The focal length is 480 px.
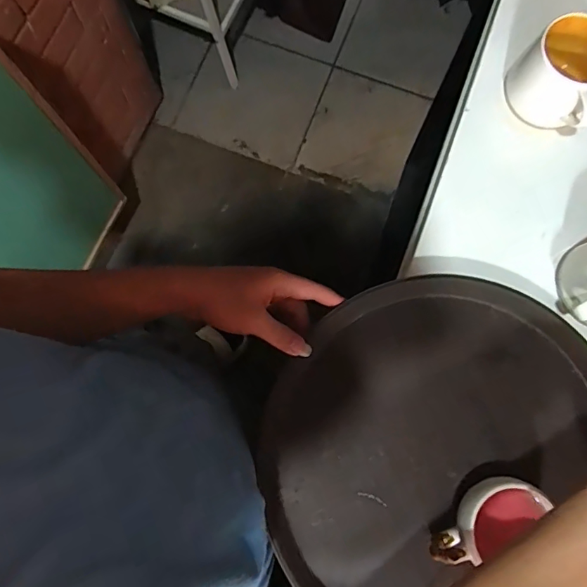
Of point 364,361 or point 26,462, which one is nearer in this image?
point 26,462

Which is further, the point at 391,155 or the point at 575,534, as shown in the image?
the point at 391,155

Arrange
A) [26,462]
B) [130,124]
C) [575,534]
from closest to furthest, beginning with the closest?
[26,462] → [575,534] → [130,124]

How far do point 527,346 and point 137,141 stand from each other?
1.379m

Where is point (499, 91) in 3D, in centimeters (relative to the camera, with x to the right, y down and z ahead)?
(22.2, -21.8, 51.9)

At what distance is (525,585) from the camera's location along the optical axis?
11.28 inches

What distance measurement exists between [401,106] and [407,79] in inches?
15.55

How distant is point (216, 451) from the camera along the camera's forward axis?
0.355 metres

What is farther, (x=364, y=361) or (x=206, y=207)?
(x=206, y=207)

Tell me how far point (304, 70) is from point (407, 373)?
1427 millimetres

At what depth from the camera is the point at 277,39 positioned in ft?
5.364

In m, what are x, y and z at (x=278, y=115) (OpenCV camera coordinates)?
(-0.049, -0.579, 1.597)

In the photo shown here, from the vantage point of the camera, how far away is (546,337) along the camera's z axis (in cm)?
46.6

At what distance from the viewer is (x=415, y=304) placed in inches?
18.47

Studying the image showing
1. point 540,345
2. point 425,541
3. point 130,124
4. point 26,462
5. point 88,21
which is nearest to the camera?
point 26,462

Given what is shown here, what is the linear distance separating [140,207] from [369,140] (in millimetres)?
748

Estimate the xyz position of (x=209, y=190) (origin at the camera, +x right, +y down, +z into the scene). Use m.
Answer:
(-0.260, -0.319, 1.527)

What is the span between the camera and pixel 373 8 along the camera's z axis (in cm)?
173.3

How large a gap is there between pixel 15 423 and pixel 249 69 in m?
1.631

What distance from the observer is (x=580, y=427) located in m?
0.442

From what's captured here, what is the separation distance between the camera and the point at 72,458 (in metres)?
0.239

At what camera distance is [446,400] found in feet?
1.471

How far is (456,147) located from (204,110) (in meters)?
1.263
